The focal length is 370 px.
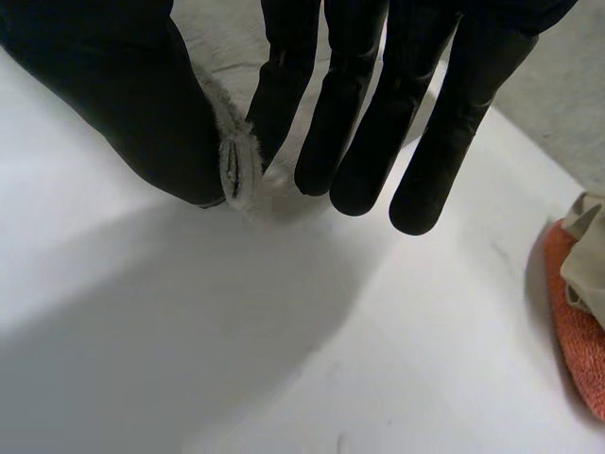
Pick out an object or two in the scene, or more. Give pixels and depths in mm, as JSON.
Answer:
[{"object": "flat cloth", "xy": [572, 323], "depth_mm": 226}]

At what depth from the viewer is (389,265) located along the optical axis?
8.05 inches

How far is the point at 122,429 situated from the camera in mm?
104

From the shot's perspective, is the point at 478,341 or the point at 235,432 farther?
the point at 478,341

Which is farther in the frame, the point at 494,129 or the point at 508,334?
the point at 494,129

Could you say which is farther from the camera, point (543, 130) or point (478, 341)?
point (543, 130)

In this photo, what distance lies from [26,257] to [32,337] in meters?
0.03

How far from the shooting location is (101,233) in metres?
0.14

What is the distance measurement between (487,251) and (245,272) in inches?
7.69

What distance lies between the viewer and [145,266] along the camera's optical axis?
136 millimetres

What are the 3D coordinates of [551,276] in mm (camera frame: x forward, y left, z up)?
(278, -190, -40)

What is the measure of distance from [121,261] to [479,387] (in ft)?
0.57

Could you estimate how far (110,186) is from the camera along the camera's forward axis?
14.8 cm

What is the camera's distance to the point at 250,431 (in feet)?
0.39

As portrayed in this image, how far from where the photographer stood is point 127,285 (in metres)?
0.13

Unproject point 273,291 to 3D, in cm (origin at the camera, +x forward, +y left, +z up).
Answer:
(15.6, 1.1, -2.8)

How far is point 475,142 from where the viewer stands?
1.351 ft

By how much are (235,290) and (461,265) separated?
160 mm
